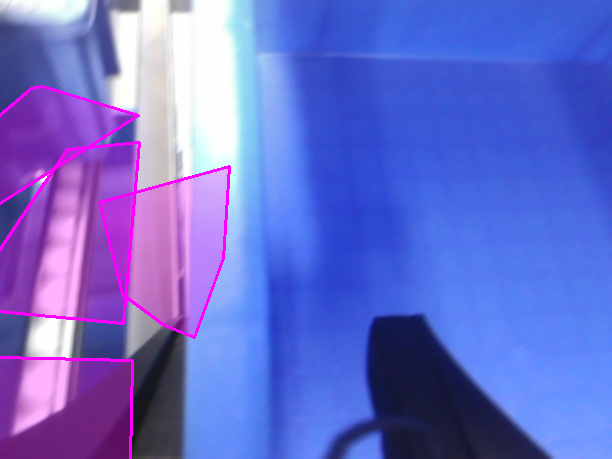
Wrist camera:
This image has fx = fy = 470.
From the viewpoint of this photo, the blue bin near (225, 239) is 12.4cm away.
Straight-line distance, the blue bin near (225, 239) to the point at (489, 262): 21.1cm.
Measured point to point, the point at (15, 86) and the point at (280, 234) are 26.6cm apart.
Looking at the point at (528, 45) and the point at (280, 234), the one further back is the point at (528, 45).
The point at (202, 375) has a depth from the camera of 9.9cm.
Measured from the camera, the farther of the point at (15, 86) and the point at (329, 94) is the point at (15, 86).
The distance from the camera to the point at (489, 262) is 28.4cm.
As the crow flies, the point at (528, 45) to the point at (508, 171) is 9.5cm.
